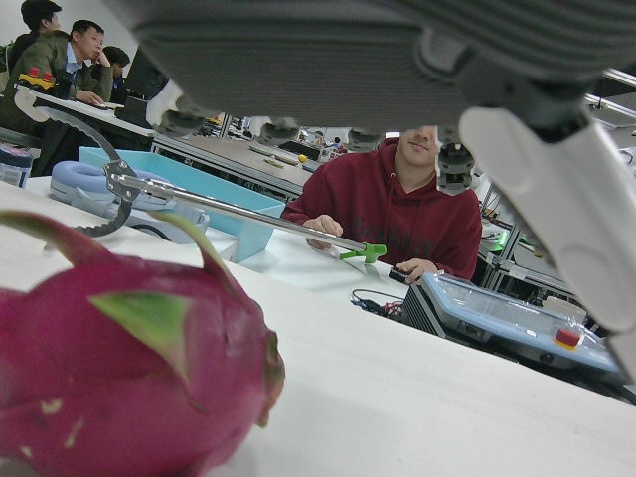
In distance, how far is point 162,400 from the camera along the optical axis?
137mm

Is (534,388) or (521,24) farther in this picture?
(534,388)

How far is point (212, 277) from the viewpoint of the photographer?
0.530ft

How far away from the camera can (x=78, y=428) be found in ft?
0.423

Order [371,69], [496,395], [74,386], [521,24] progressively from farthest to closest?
[496,395], [74,386], [371,69], [521,24]

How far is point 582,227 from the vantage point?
7.7cm

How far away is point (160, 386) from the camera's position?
13.6cm

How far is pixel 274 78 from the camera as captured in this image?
0.296 ft

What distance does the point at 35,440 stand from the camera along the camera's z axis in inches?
5.07

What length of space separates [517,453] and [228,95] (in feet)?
1.001

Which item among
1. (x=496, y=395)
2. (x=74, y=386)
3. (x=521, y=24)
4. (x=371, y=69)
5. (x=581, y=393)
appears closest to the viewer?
(x=521, y=24)

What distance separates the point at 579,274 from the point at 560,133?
0.086 ft

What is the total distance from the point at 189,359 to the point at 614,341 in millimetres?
110

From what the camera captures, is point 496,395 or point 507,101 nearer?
point 507,101

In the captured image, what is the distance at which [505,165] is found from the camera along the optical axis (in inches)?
3.16

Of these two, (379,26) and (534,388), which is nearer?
(379,26)

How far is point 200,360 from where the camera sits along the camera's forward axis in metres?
0.142

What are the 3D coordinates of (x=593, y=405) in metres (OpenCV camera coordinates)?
(0.253, 0.156, 0.423)

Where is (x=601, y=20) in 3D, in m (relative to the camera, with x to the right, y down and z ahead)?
(0.038, -0.029, 0.062)

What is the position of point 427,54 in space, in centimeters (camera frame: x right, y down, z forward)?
(1.9, -3.2, 8.1)

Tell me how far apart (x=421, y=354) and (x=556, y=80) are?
36.4 cm

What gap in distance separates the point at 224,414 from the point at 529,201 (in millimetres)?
119
